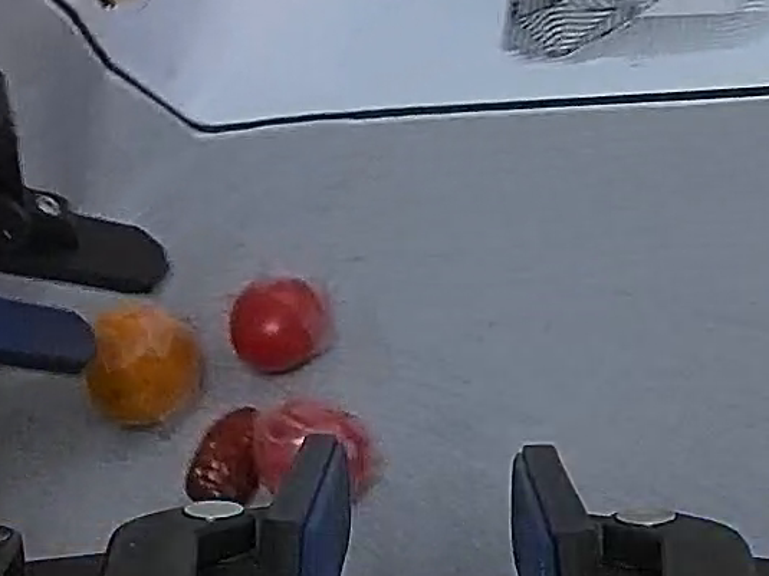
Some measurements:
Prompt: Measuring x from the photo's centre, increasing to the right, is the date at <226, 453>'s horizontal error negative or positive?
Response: negative

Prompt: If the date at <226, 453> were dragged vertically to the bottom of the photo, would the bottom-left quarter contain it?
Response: yes

